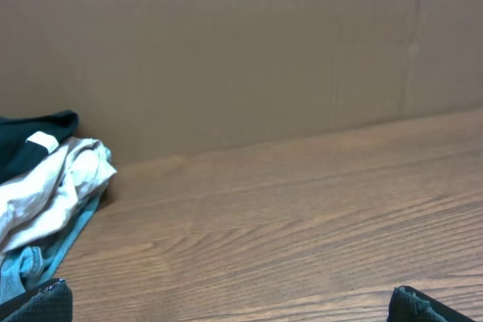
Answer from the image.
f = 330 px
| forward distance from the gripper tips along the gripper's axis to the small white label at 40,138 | 0.342 metres |
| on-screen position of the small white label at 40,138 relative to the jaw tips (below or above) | above |
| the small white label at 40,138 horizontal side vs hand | left |
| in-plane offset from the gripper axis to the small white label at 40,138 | 0.253 metres left, 0.069 metres down |
